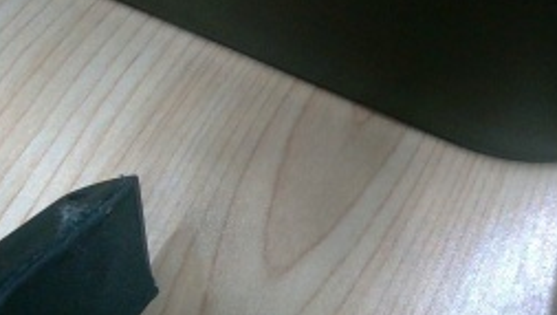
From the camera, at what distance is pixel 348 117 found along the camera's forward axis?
11.0cm

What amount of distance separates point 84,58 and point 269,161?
56mm

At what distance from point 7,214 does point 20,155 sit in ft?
0.047

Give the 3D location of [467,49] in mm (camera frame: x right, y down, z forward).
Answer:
(32, -18, 78)

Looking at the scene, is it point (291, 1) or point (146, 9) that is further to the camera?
point (146, 9)

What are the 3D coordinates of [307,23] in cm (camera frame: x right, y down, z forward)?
(0.6, -2.7, 9.6)

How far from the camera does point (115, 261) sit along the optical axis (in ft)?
0.248

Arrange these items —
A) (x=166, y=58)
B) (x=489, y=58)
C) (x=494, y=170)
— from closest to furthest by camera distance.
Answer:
1. (x=489, y=58)
2. (x=494, y=170)
3. (x=166, y=58)

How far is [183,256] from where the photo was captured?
9.9 cm

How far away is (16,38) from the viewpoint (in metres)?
0.131

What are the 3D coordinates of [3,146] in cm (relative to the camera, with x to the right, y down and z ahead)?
(-6.2, -0.2, 11.6)

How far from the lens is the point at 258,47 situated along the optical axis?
0.113m

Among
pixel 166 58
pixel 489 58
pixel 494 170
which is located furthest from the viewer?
pixel 166 58

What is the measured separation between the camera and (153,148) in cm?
11.2

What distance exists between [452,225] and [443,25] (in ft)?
0.136

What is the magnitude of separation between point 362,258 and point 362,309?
1.0 centimetres

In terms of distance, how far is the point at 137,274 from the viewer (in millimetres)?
81

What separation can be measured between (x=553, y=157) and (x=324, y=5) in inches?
2.27

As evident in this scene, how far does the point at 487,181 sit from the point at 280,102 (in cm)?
5.0

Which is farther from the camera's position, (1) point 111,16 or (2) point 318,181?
(1) point 111,16

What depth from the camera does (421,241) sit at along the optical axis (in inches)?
3.73

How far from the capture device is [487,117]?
0.295 ft

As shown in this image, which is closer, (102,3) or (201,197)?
(201,197)
